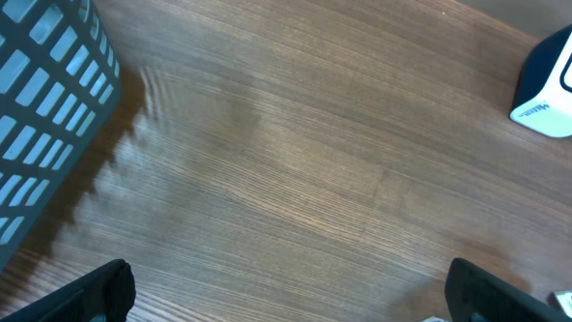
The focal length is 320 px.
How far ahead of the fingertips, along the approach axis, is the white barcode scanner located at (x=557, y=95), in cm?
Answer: 30.0 centimetres
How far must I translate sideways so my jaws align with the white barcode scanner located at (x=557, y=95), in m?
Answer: 0.319 metres right
